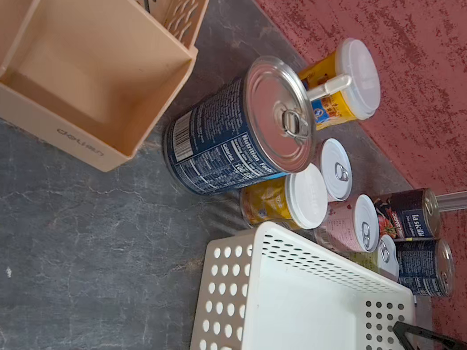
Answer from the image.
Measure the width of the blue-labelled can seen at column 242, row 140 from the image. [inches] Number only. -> 3.0
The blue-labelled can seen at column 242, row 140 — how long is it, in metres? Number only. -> 0.130
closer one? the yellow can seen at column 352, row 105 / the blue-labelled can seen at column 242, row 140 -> blue-labelled can
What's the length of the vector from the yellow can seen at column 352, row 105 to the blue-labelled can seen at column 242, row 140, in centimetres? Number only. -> 11.3
